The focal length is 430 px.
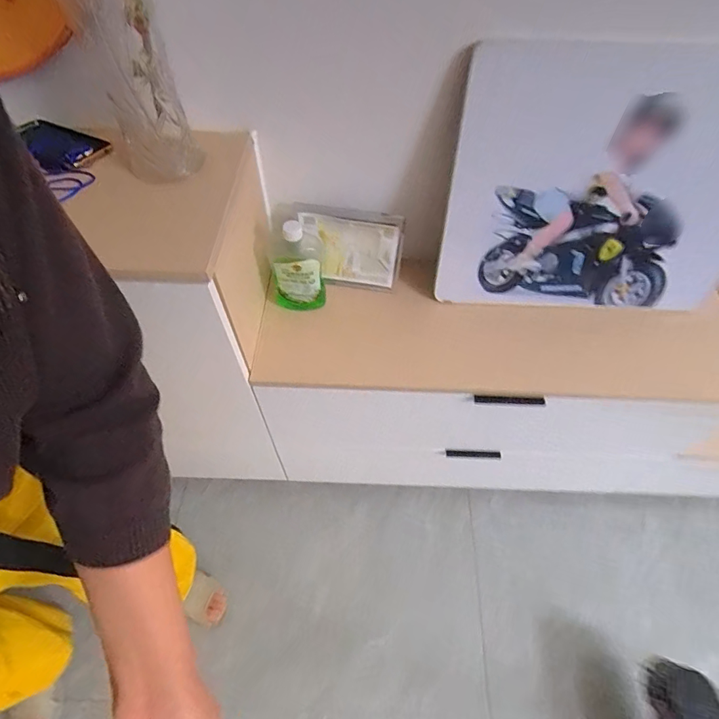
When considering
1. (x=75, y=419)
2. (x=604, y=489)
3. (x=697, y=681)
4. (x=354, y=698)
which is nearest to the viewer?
(x=75, y=419)

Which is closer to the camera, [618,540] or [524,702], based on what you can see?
[524,702]

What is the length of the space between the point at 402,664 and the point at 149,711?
87.9cm

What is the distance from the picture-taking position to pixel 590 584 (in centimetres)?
111.3

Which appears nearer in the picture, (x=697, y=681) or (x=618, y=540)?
(x=697, y=681)

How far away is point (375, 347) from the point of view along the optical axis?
2.661 feet

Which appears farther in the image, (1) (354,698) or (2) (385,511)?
(2) (385,511)

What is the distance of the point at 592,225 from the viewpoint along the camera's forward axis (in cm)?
68.4

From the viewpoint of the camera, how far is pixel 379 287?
804 millimetres

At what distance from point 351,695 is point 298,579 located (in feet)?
0.911

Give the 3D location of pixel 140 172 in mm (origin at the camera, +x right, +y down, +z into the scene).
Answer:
(-311, -265, 604)

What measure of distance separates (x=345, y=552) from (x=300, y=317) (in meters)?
0.716

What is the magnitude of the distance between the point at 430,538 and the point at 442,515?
6.9 cm

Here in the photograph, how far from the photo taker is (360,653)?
103.3cm

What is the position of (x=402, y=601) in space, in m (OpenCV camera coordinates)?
(0.111, 0.626, 1.103)

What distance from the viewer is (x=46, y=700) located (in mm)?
919

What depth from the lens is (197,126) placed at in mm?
650

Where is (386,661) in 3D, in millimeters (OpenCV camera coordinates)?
(64, 728, 1026)

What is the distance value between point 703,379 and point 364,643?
0.934 meters

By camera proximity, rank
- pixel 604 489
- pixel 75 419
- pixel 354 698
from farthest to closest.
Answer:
1. pixel 604 489
2. pixel 354 698
3. pixel 75 419

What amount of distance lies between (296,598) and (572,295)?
0.968m

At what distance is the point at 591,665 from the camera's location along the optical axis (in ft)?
3.366

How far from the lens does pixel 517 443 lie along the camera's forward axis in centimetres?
86.7
